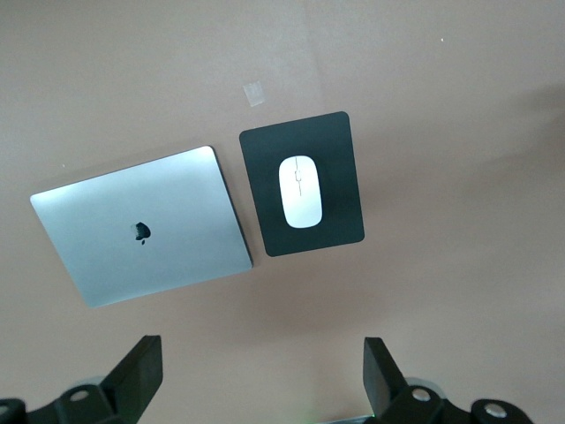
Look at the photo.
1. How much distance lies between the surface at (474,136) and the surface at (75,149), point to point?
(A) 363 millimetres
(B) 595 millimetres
B
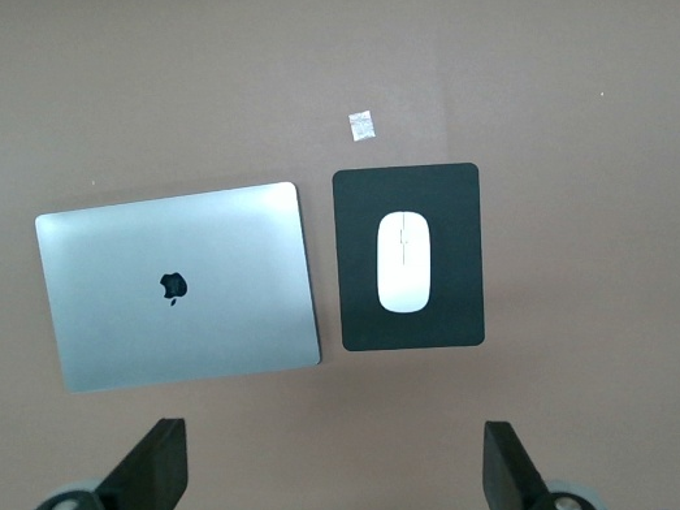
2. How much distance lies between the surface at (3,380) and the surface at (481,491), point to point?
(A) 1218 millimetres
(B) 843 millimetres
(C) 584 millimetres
C
